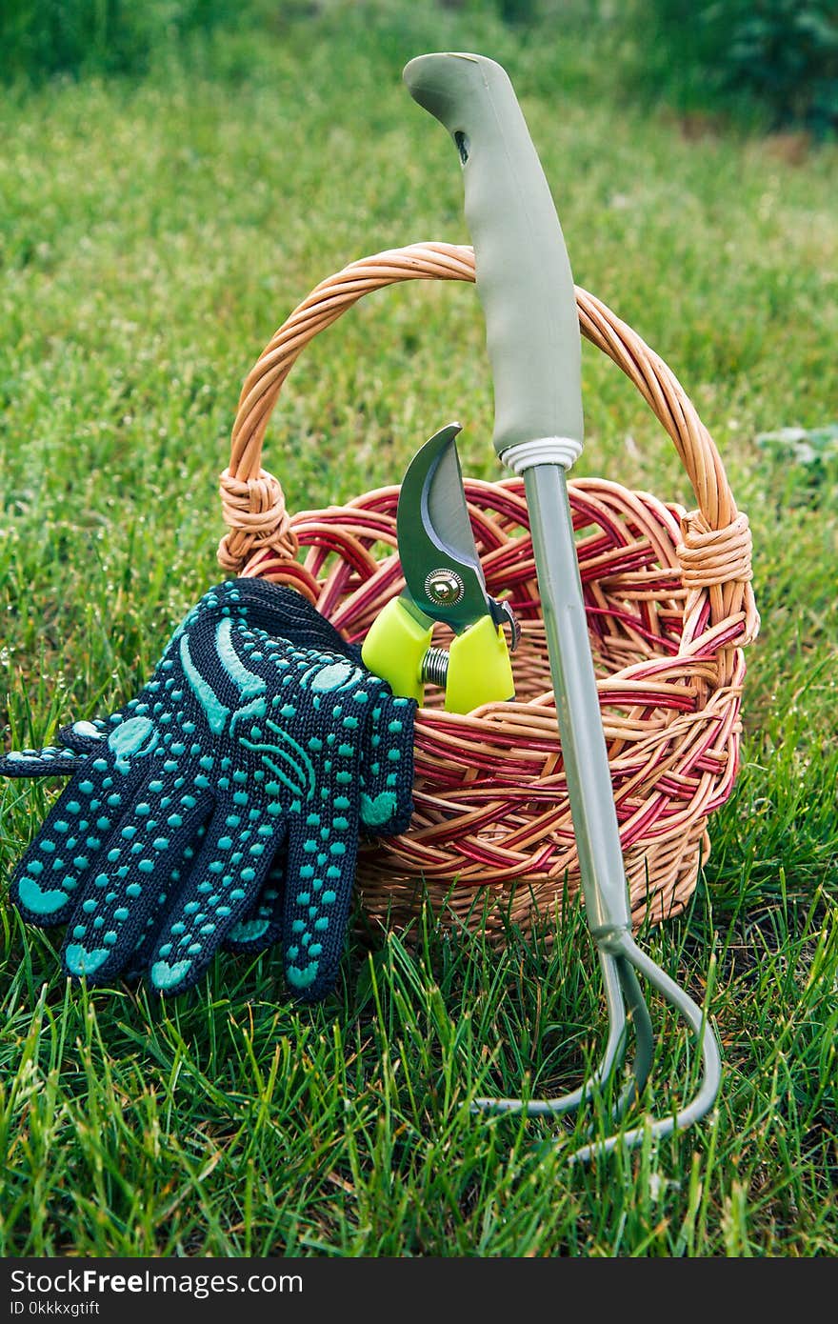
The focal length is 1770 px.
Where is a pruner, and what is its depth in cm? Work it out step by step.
Position in the image: (441, 592)
Opposite edges: (430, 438), (451, 712)
Apparent size = √((451 - 430)² + (712 - 438)²) = 275 px
Physical size ≈ 11.7 cm
Depth = focal length × physical size / apparent size = 1770 × 11.7 / 275 = 75.3 cm
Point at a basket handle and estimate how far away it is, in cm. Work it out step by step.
Position in the image: (600, 326)
Opposite edges: (250, 373), (747, 520)
Apparent size = √((747 - 250)² + (520 - 373)²) = 518 px
Physical size ≈ 22.0 cm
Depth = focal length × physical size / apparent size = 1770 × 22.0 / 518 = 75.2 cm
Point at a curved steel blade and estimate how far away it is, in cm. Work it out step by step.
Position in the image: (438, 536)
Opposite edges: (428, 441), (457, 631)
Apparent size = √((457 - 428)² + (631 - 441)²) = 192 px
Physical size ≈ 8.3 cm
Depth = focal length × physical size / apparent size = 1770 × 8.3 / 192 = 76.5 cm
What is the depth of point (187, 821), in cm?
70.9
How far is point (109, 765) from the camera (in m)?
0.725
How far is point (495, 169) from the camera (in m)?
0.704
